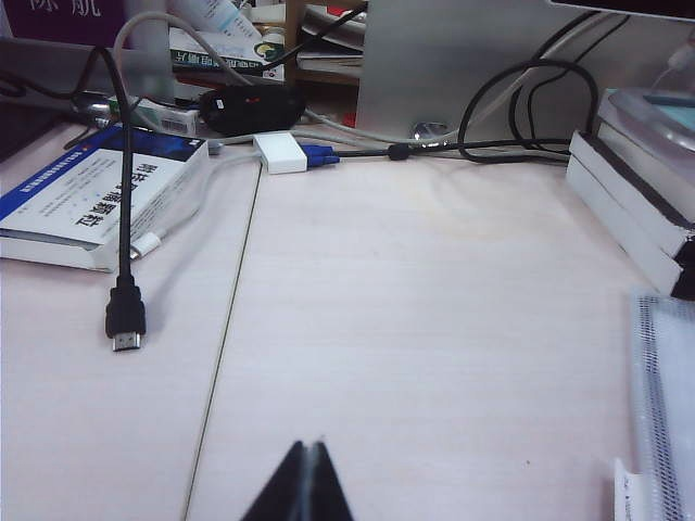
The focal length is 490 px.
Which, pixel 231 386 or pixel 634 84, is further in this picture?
pixel 634 84

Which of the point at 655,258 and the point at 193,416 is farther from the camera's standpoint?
the point at 655,258

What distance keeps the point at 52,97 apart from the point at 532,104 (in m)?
0.50

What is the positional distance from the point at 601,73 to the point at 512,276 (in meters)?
0.28

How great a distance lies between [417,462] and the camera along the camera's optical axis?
0.785 feet

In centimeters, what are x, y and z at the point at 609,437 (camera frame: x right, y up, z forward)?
(13.5, -9.4, 26.4)

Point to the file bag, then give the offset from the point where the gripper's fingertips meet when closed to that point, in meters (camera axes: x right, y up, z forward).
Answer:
[664, 390], offset (0.193, -0.039, 0.202)

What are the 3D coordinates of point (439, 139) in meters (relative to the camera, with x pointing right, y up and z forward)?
(0.092, 0.137, 0.552)

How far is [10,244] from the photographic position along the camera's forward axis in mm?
314

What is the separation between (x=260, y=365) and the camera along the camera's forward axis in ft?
0.91

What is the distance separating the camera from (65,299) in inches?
11.94

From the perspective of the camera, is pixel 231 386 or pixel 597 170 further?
pixel 597 170

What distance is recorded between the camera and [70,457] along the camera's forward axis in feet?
0.73

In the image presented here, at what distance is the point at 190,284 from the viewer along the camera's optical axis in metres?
0.33

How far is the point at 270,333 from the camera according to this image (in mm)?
300

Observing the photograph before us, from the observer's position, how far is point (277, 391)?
0.868 feet

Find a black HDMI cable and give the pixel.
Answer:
(126, 315)

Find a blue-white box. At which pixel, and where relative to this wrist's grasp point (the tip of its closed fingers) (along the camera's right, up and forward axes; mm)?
(99,201), offset (-174, 81, 259)

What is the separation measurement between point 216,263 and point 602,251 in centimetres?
31.8

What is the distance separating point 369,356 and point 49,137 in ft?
1.29
